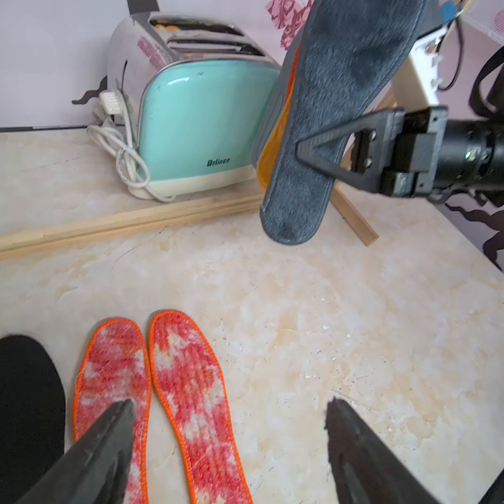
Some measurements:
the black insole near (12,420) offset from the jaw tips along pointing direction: 0.11 m.
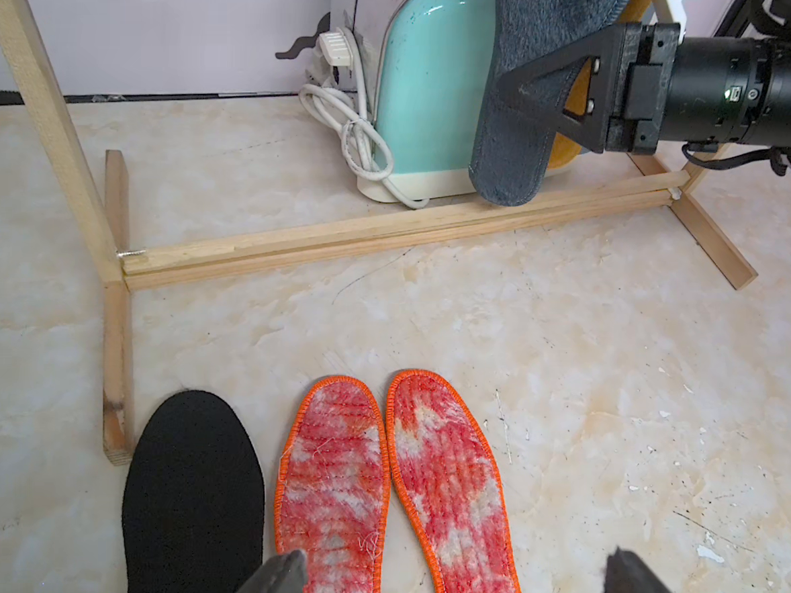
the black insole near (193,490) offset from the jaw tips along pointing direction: 0.15 m.
